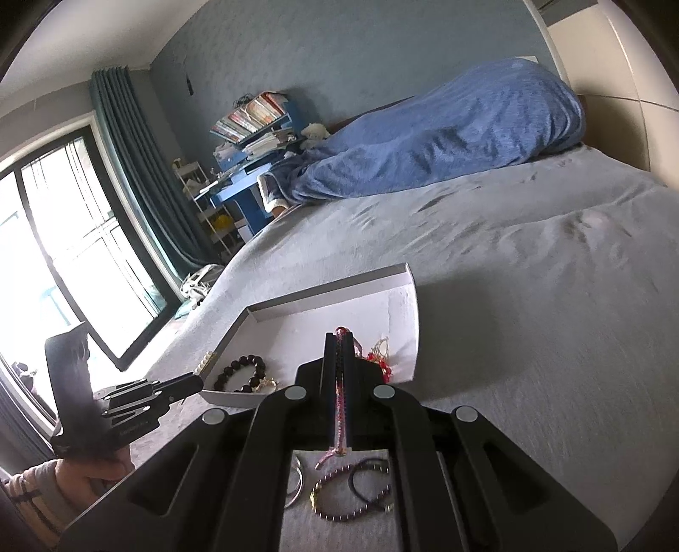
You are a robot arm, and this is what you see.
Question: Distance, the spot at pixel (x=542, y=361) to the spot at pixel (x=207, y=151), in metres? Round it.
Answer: The real-world distance between the spot at pixel (x=542, y=361) and the spot at pixel (x=207, y=151) is approximately 2.5 meters.

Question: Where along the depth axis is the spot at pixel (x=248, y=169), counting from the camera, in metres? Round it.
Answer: By my estimate, the spot at pixel (x=248, y=169) is 1.5 meters from the camera.

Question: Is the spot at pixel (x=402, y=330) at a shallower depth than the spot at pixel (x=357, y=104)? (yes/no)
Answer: Yes.

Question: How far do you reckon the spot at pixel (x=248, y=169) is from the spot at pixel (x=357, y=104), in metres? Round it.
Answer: As the crow flies, the spot at pixel (x=248, y=169) to the spot at pixel (x=357, y=104) is 0.8 meters.

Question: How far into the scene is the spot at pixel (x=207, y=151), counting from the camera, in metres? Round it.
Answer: Relative to the camera, the spot at pixel (x=207, y=151) sits at a depth of 1.9 meters.

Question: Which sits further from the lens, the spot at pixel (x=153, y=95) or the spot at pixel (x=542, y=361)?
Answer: When the spot at pixel (x=542, y=361) and the spot at pixel (x=153, y=95) are compared by camera distance, the farther is the spot at pixel (x=153, y=95).

